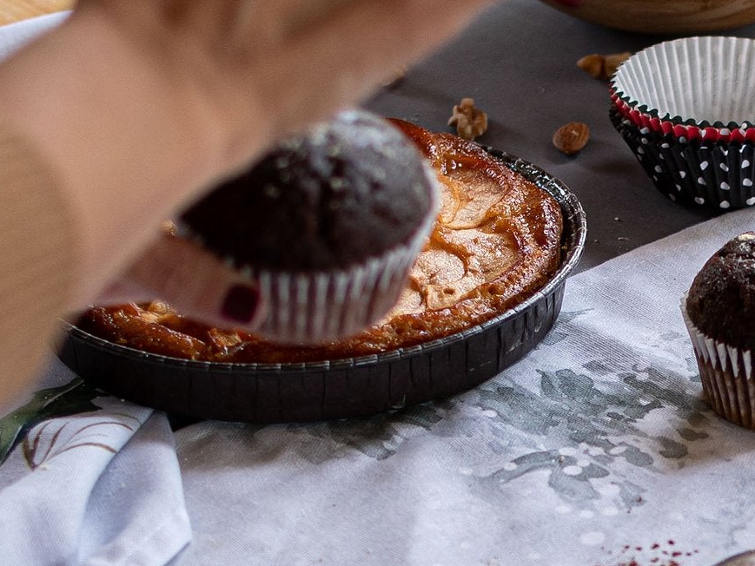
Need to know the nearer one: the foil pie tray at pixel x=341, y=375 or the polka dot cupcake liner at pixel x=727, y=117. The foil pie tray is closer to the camera.
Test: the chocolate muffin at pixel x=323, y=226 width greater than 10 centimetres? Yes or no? no
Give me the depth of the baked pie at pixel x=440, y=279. 93.4 centimetres, roughly.
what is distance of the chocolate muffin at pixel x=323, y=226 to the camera Close to 78.3 centimetres.
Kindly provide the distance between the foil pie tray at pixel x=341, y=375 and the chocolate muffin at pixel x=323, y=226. Roughly 11.6 centimetres.
